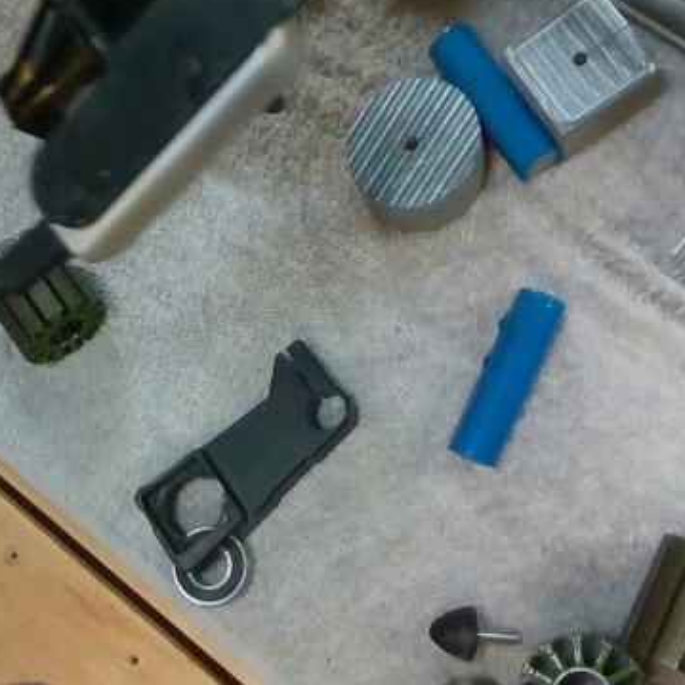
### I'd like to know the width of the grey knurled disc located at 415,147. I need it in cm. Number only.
4.7

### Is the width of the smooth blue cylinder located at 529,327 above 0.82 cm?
yes

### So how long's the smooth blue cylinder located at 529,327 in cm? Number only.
6.5

